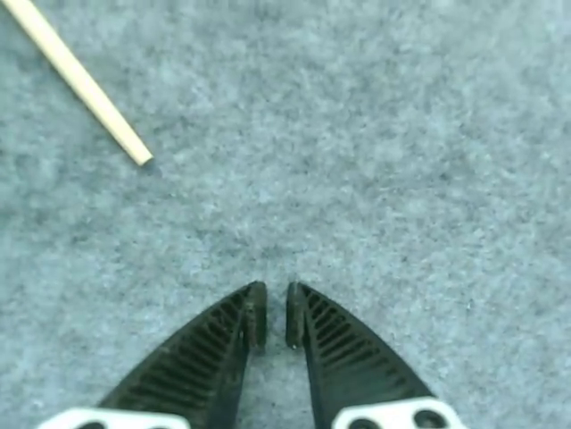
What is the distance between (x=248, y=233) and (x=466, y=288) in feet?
0.23

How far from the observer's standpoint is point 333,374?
84 mm

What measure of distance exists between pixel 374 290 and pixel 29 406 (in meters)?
0.10

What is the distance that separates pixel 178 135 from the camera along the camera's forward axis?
112mm

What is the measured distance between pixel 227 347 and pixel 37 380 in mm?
63

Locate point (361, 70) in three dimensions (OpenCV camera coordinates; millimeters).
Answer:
(19, -42, 116)

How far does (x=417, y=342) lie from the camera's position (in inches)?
5.03

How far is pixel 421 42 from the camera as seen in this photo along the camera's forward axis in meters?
0.12

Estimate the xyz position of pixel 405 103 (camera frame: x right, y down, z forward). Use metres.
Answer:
(0.032, -0.033, 0.118)

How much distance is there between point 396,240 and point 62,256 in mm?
95

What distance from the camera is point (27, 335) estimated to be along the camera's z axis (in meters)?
0.11

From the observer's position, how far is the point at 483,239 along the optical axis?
0.415 feet

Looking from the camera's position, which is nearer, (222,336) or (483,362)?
(222,336)

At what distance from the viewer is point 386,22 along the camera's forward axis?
11.5 cm

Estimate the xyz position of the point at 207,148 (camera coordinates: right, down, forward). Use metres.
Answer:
(-0.025, -0.019, 0.113)

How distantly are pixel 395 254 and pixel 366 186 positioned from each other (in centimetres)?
2.3

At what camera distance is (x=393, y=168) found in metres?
0.12

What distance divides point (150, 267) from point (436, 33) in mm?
106

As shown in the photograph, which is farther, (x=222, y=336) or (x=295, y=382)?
(x=295, y=382)

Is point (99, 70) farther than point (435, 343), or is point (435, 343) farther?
point (435, 343)

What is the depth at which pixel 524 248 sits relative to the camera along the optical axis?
12.9 centimetres
